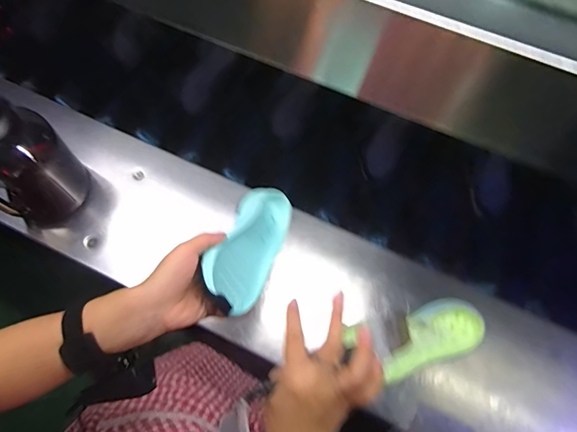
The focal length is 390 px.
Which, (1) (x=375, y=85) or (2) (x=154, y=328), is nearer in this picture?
(2) (x=154, y=328)

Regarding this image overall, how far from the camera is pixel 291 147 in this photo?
77.1 centimetres

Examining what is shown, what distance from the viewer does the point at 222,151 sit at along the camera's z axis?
2.500 ft

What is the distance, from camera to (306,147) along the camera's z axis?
0.776m

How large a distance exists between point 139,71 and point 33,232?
0.394 metres

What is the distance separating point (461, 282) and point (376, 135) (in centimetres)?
30.7

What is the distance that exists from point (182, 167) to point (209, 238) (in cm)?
32.7

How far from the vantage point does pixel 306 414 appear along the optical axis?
32.4 cm

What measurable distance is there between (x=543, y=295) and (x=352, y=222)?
340 mm

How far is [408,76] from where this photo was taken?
512 mm

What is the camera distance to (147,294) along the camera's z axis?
34.5 centimetres

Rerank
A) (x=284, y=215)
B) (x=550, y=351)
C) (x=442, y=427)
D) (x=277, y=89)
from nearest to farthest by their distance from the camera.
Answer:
(x=284, y=215) < (x=442, y=427) < (x=550, y=351) < (x=277, y=89)

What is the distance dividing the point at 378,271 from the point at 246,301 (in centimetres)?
30.8

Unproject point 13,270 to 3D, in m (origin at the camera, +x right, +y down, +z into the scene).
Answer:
(-0.865, 0.173, 1.149)

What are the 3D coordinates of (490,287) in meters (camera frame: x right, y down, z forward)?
(0.333, 0.119, 0.674)

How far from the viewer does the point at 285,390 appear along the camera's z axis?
32.9 cm

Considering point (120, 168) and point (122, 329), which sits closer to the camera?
point (122, 329)

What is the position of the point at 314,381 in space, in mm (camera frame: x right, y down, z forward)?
(21, 138, 324)

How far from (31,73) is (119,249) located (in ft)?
1.858

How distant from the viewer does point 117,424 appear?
436 mm

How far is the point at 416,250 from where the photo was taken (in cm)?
72.2

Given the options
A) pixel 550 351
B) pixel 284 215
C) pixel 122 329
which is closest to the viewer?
pixel 122 329

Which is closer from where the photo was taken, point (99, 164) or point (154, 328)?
point (154, 328)
